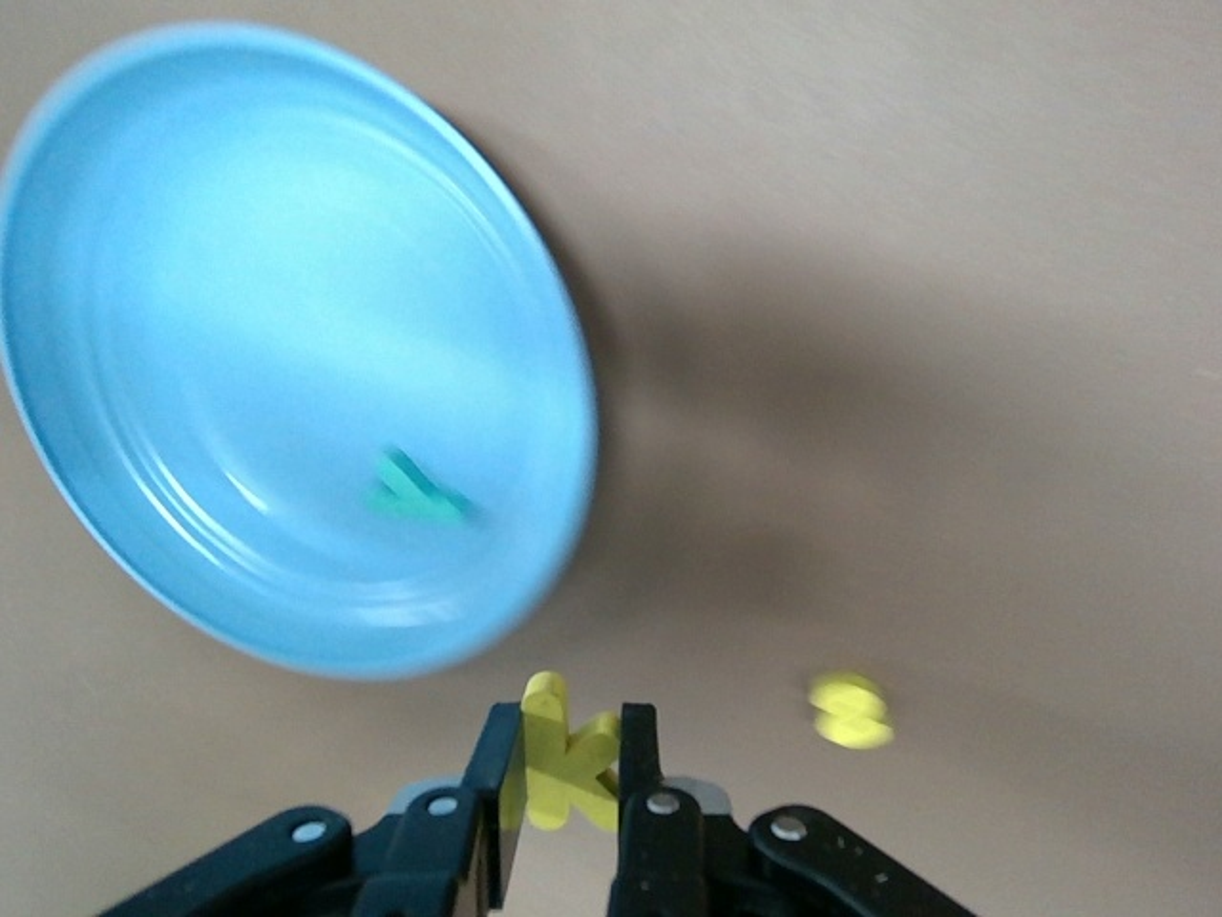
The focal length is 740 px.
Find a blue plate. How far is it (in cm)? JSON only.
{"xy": [298, 367], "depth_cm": 23.8}
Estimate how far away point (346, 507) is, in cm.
25.3
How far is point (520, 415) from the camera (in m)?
0.227
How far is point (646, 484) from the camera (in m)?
0.238
